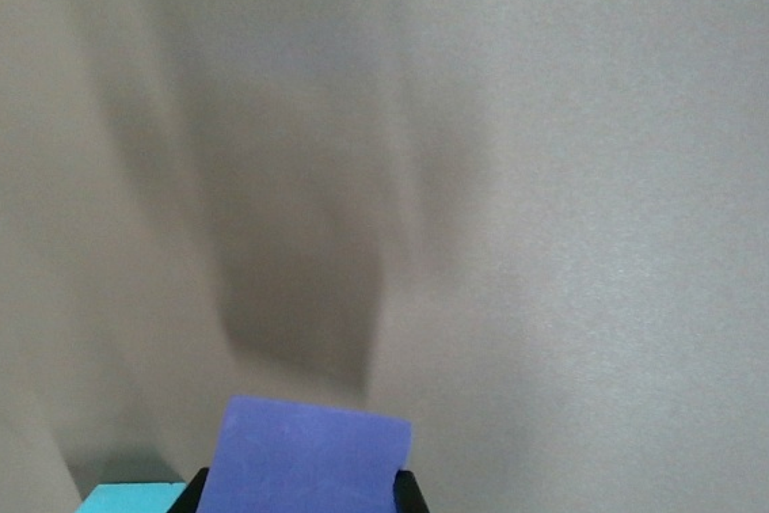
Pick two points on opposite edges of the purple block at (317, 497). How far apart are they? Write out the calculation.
Physical size ≈ 4.9 cm
Opposite edges: (208, 480), (394, 509)
Size in the image = √((394 - 208)² + (509 - 480)²) = 188 px
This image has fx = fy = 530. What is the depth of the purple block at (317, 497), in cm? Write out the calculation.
Distance = focal length · physical size / size in the image = 530 · 4.9 / 188 = 13.8 cm
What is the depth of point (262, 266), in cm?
22.5
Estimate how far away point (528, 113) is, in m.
0.179
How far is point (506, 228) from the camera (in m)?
0.195
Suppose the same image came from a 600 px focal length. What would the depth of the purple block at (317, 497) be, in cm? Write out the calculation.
Distance = focal length · physical size / size in the image = 600 · 4.9 / 188 = 15.6 cm
